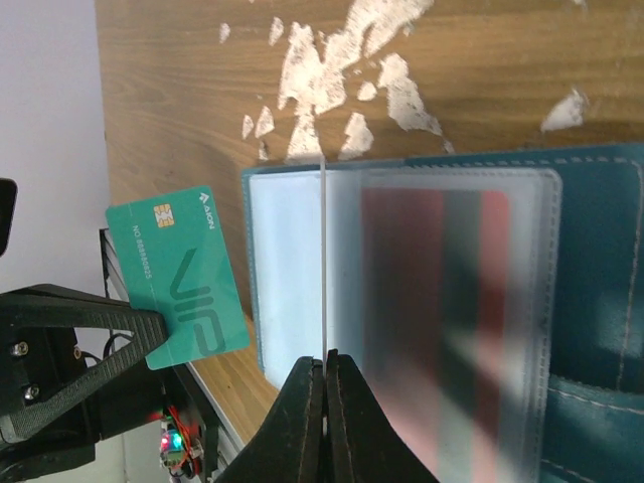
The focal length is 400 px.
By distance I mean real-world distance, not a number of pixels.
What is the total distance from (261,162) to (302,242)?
58mm

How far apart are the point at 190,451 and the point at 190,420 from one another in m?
0.02

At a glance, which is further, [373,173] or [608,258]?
[373,173]

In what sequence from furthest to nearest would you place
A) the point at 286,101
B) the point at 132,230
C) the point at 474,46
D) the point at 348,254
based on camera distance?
the point at 132,230, the point at 286,101, the point at 348,254, the point at 474,46

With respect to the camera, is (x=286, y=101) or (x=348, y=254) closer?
(x=348, y=254)

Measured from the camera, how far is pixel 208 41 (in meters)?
0.22

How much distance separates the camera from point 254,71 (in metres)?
0.18

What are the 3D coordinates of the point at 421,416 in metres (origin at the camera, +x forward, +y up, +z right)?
(0.107, -0.047, 0.027)

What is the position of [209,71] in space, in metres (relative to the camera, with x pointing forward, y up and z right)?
(0.220, 0.096, -0.064)

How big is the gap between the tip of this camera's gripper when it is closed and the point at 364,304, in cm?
3.4

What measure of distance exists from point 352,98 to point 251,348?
0.15 metres

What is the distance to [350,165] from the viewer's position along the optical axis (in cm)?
12.9

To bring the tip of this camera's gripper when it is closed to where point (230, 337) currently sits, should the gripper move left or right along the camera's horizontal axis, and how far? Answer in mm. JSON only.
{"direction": "left", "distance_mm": 47}

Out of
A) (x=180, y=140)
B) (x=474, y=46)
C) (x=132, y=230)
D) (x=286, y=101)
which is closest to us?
(x=474, y=46)

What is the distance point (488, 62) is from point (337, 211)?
0.06m

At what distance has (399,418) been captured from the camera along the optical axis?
0.375 ft

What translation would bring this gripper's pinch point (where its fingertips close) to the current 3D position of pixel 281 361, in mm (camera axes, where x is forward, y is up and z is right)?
(78, -19, -19)

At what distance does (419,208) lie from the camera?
0.325 feet

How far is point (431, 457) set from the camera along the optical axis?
10.4 centimetres

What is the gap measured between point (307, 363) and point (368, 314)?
0.04 metres

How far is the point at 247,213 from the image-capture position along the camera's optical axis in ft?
0.60

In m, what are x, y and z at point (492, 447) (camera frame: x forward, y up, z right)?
(0.088, -0.046, 0.038)

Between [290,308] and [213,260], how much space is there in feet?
0.18

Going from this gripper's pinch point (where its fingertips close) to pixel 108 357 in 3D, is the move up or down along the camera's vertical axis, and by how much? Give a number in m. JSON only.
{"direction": "down", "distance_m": 0.023}

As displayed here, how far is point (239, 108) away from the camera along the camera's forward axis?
0.646 feet

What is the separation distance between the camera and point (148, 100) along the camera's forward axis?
320 millimetres

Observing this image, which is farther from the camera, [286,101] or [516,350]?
[286,101]
